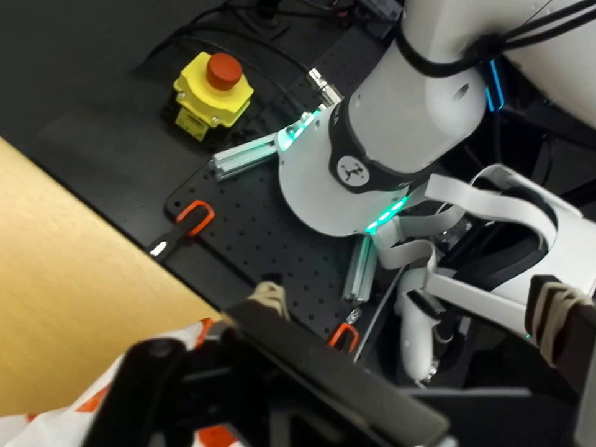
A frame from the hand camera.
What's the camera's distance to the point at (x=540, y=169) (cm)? 70.4 cm
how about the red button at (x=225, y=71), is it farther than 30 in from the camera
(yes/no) no
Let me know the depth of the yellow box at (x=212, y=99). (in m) 0.513 m
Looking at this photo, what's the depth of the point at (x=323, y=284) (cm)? 54.0 cm
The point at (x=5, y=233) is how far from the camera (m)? 0.383 m
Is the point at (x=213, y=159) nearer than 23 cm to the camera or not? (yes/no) no
